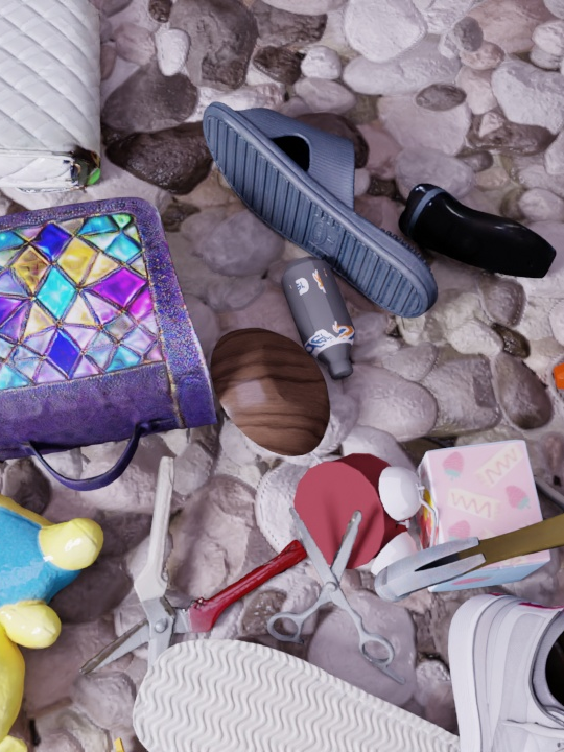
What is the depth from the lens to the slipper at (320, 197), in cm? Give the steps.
Opposite edges: (202, 117), (437, 286)
True size across the line of sight: about 25.6 cm
Size in the image = sqrt((437 - 202)^2 + (286 - 117)^2) = 289 px
Focal length: about 960 px
Distance = focal length * true size / size in the image = 960 * 25.6 / 289 = 85.0 cm
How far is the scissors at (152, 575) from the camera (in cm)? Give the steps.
Opposite edges: (169, 457), (86, 674)
True size across the line of sight: about 18.2 cm
Size in the image = sqrt((169 - 86)^2 + (674 - 457)^2) = 232 px
Distance = focal length * true size / size in the image = 960 * 18.2 / 232 = 75.3 cm
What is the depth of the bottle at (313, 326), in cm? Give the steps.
Opposite edges: (299, 258), (344, 378)
True size across the line of sight: about 11.0 cm
Size in the image = sqrt((344 - 299)^2 + (378 - 258)^2) = 128 px
Distance = focal length * true size / size in the image = 960 * 11.0 / 128 = 82.5 cm
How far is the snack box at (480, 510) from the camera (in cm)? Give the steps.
Opposite edges: (469, 445), (492, 586)
True size across the line of sight: about 11.1 cm
Size in the image = sqrt((492 - 469)^2 + (586 - 445)^2) = 143 px
Distance = focal length * true size / size in the image = 960 * 11.1 / 143 = 74.5 cm
